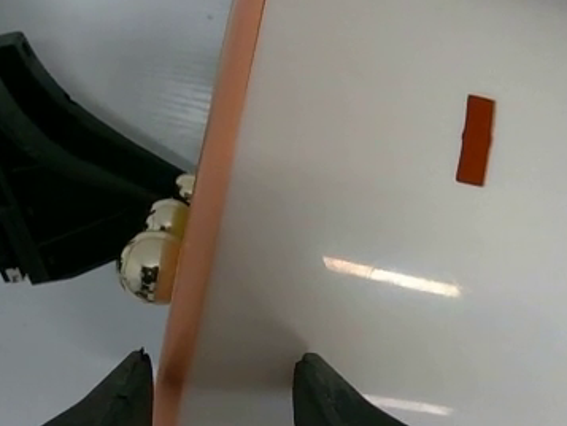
Q: Tell me the distance from the viewpoint to the point at 123,228. Tell me briefly.
A: Somewhere near 12.0 inches.
Q: What's the camera depth reading for the point at 234,158? Answer in a sentence.
A: Its depth is about 5.6 inches.
Q: Find the distance between the point at 234,158 and the point at 123,228. Tell me briefly.
A: Straight line: 7.0 inches.
Q: Guess how far the point at 135,248 is from the lens. Tell me briefly.
A: About 7.1 inches from the camera.
Q: Estimate the camera's range to the point at 478,182. Tell me briefly.
A: Somewhere near 5.9 inches.
Q: Depth estimate for the point at 123,81, please. Answer in a sentence.
A: That's 14.9 inches.
Q: How far is the point at 246,251 from where the picture was taken? Tell me briefly.
A: Close to 5.5 inches.
